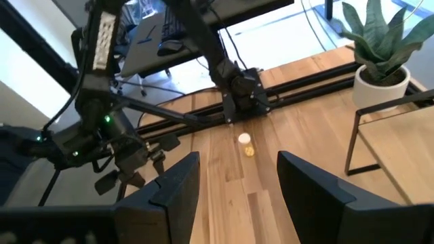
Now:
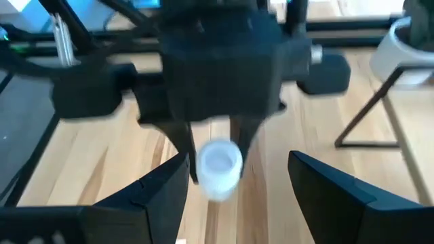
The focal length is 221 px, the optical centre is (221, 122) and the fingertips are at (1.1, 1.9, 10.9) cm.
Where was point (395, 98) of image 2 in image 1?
[364, 132]
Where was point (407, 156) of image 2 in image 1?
[385, 170]
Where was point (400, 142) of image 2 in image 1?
[378, 161]
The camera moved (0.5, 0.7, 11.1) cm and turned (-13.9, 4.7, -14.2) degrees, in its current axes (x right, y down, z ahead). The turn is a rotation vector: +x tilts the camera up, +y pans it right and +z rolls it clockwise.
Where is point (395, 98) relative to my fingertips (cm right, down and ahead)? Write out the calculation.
In image 1: (364, 132)
Lens distortion: small
With the camera's turn undone = (364, 132) rotated by (13.9, -4.7, 14.2) degrees = (340, 111)
Shift in x = 340 - 395 = -55 px
Pixels from centre = 340 - 221 = 119 px
Depth = (focal length * move right - pixels from centre * move ahead) / shift = (221 * 0.5 - 119 * 11.1) / (-55) = (110.5 - 1320.9) / (-55) = -1210.4 / (-55) = 22.0 cm
Right of the camera: about 17.5 cm
Down from the camera: about -2.4 cm
Offset = (right, down, depth) - fingertips = (17.5, -2.4, 22.0) - (1.1, 1.9, 10.9) = (16.4, -4.3, 11.1) cm
Would closing now pinch that exact spot? no
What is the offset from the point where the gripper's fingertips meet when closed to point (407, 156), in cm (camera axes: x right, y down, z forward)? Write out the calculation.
In image 1: (385, 170)
Lens distortion: small
With the camera's turn undone = (385, 170) rotated by (13.9, -4.7, 14.2) degrees = (344, 148)
Shift in x = 344 - 407 = -63 px
Pixels from centre = 344 - 221 = 123 px
Depth = (focal length * move right - pixels from centre * move ahead) / shift = (221 * 0.5 - 123 * 11.1) / (-63) = (110.5 - 1365.3) / (-63) = -1254.8 / (-63) = 19.9 cm
Right of the camera: about 16.9 cm
Down from the camera: about 3.2 cm
Offset = (right, down, depth) - fingertips = (16.9, 3.2, 19.9) - (1.1, 1.9, 10.9) = (15.8, 1.3, 9.0) cm
Would closing now pinch that exact spot? no
